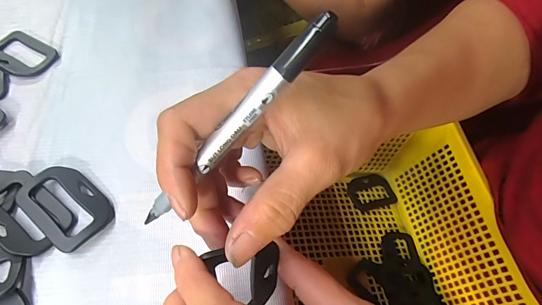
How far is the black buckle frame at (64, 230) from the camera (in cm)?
23.1
